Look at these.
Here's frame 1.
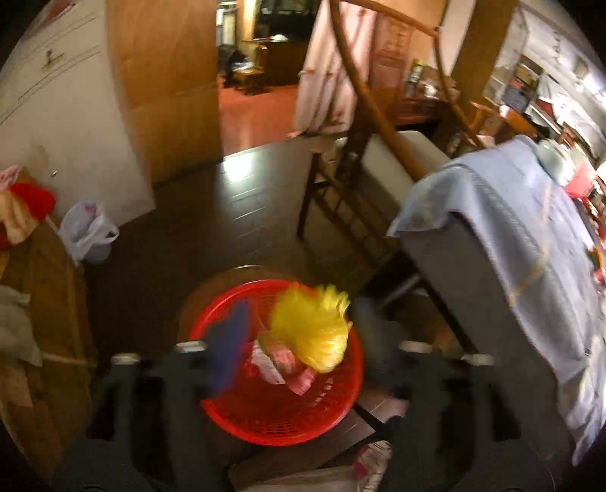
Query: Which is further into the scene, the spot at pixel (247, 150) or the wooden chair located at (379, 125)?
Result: the spot at pixel (247, 150)
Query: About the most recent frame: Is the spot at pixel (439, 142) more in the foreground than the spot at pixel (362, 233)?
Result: no
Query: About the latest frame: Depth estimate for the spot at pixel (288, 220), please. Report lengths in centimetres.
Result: around 109.9 centimeters
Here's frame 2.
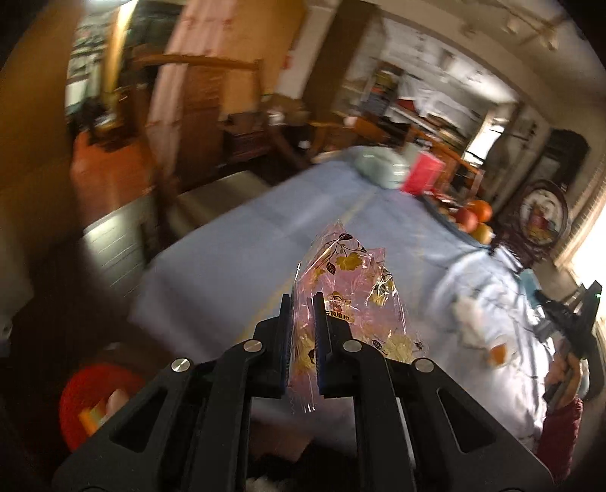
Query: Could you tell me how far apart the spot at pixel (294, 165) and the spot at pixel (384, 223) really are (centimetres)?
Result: around 49.1 centimeters
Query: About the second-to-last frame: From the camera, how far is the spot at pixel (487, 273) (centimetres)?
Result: around 15.5 centimeters
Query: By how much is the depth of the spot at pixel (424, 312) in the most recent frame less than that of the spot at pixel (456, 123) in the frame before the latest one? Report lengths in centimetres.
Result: 39.7 centimeters
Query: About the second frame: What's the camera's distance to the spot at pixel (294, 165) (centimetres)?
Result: around 82.4 centimeters
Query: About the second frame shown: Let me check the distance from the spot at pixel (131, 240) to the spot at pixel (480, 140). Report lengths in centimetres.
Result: around 491.2 centimeters
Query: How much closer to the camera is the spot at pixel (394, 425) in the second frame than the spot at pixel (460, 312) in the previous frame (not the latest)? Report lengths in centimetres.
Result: 15.7 centimeters
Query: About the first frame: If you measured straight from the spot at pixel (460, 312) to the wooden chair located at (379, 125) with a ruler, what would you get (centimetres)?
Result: around 39.6 centimeters
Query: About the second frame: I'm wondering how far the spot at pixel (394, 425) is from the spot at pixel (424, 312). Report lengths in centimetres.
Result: around 29.8 centimeters
